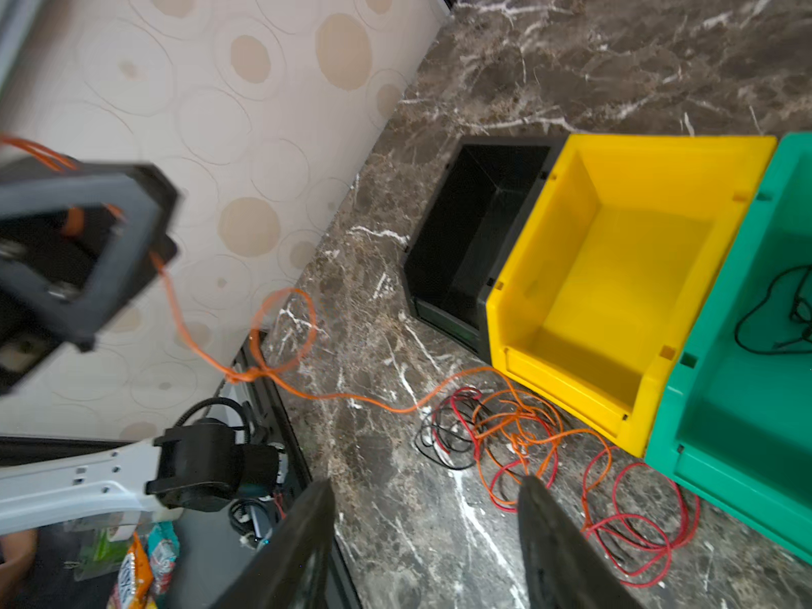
How would the gripper need to translate, in its own coordinates, for its tips to touch the yellow plastic bin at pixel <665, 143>?
A: right by 15.6 cm, up by 7.4 cm, forward by 17.3 cm
B: right by 15.6 cm, down by 7.4 cm, forward by 17.3 cm
C: left by 15.6 cm, up by 7.4 cm, forward by 17.3 cm
D: left by 15.6 cm, down by 7.4 cm, forward by 17.3 cm
-> A
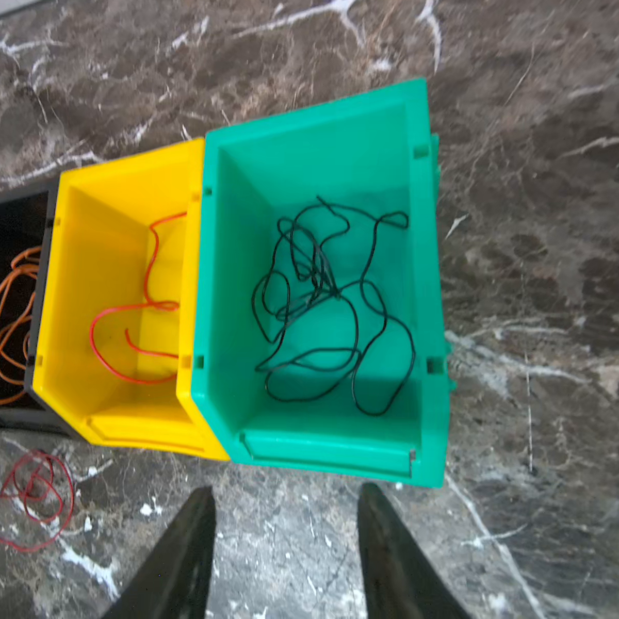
How would the gripper need to translate, in its own coordinates, for its tips to touch the green bin at pixel <428, 269>?
A: right by 6.2 cm, down by 3.5 cm, forward by 7.6 cm
B: left by 6.2 cm, up by 3.5 cm, forward by 7.6 cm
C: left by 6.2 cm, down by 3.5 cm, forward by 7.6 cm
D: right by 6.2 cm, up by 3.5 cm, forward by 7.6 cm
-> D
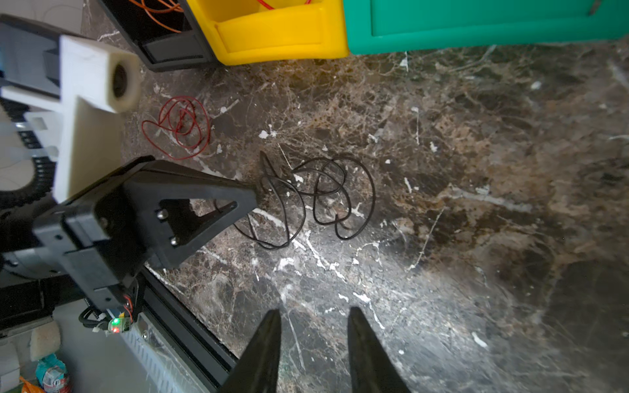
How would the gripper need to translate, in its own coordinates, for its tips to touch the yellow bin at pixel <272, 33>?
A: left by 2.8 cm, up by 11.3 cm, forward by 12.6 cm
B: right by 2.8 cm, down by 11.3 cm, forward by 12.6 cm
C: left by 2.8 cm, down by 11.3 cm, forward by 12.6 cm
D: right by 2.8 cm, up by 11.3 cm, forward by 12.6 cm
-> A
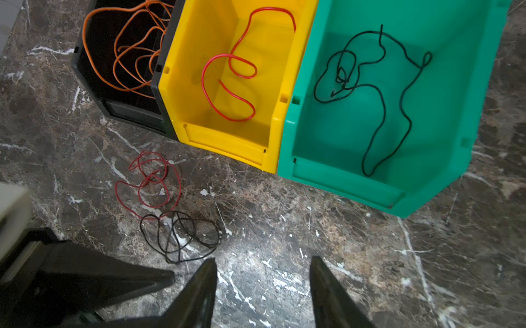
How would the gripper need to translate, in its own coordinates, for its tips to touch the yellow bin at pixel <228, 142>?
A: right by 3.4 cm, up by 1.9 cm, forward by 11.8 cm
B: left by 3.4 cm, up by 1.9 cm, forward by 11.8 cm
-> B
